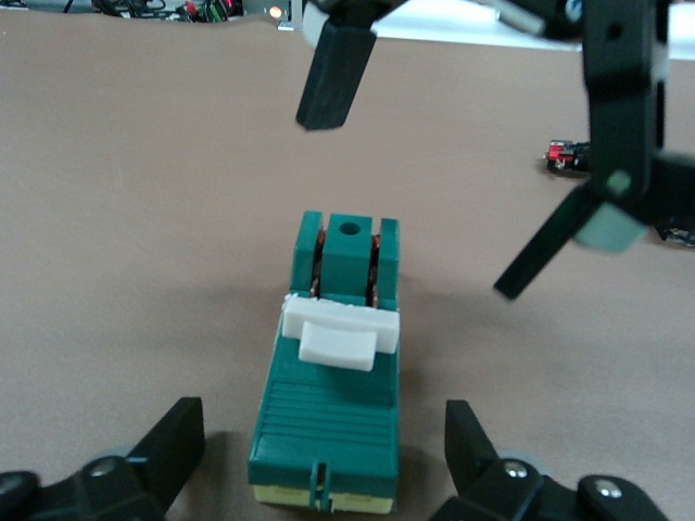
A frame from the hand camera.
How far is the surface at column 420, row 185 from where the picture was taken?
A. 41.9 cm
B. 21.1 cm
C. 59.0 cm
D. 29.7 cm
D

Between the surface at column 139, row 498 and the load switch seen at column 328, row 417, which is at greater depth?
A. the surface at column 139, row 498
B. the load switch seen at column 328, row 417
B

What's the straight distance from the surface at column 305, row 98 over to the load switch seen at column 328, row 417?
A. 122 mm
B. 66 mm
A

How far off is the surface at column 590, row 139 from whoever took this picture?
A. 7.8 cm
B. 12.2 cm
B

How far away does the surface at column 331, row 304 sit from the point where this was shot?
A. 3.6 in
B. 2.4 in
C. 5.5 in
C

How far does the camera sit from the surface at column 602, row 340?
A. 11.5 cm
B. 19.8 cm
B

